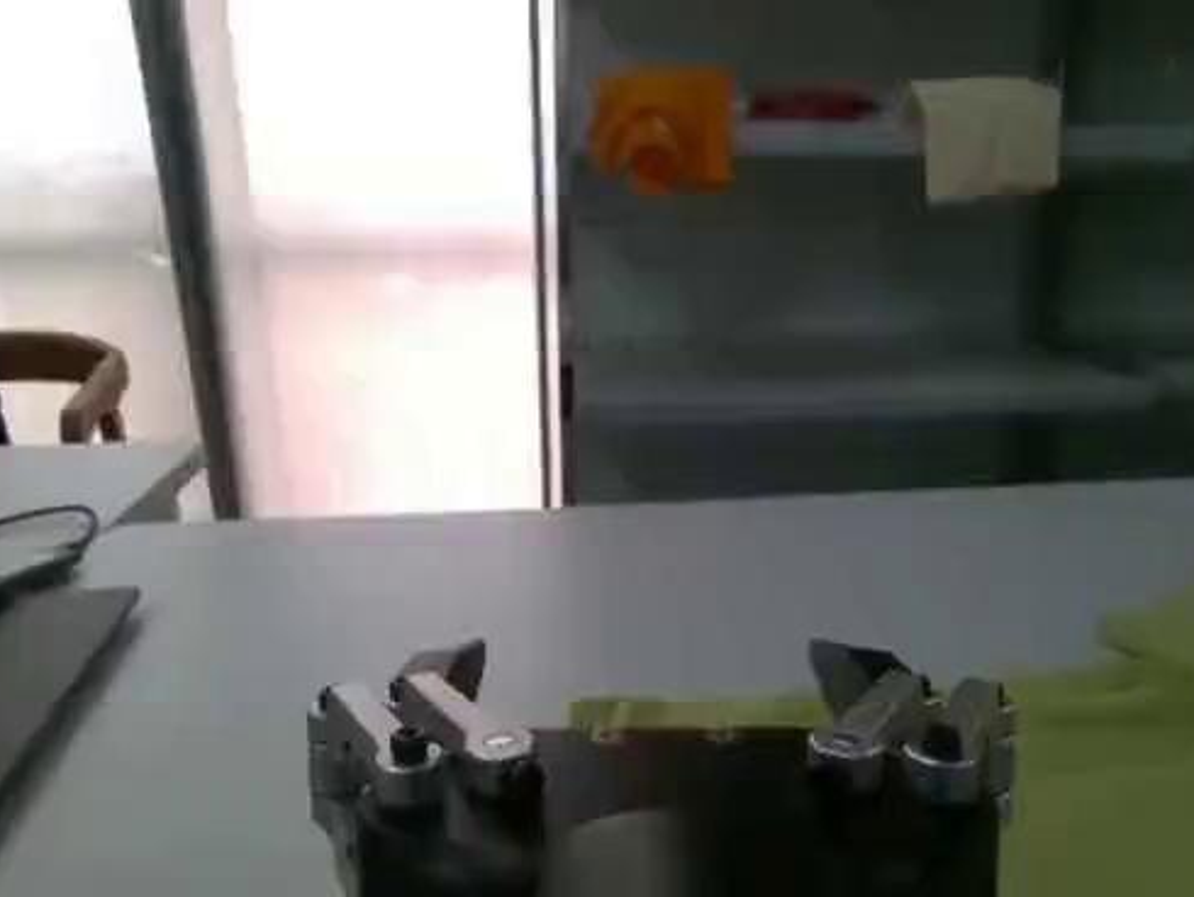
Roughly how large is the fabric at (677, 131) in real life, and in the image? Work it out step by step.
Real size ≈ 18.2 cm
Edges: (590, 131), (732, 131)
Apparent size = 732 − 590 = 142 px
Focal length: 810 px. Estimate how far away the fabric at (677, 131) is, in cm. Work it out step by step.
Depth = focal length × real size ÷ apparent size = 810 × 18.2 ÷ 142 = 103.8 cm
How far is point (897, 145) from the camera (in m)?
1.082
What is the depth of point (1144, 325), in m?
1.477
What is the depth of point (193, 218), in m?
1.557
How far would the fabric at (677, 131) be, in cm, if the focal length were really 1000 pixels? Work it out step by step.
Depth = focal length × real size ÷ apparent size = 1000 × 18.2 ÷ 142 = 128.2 cm
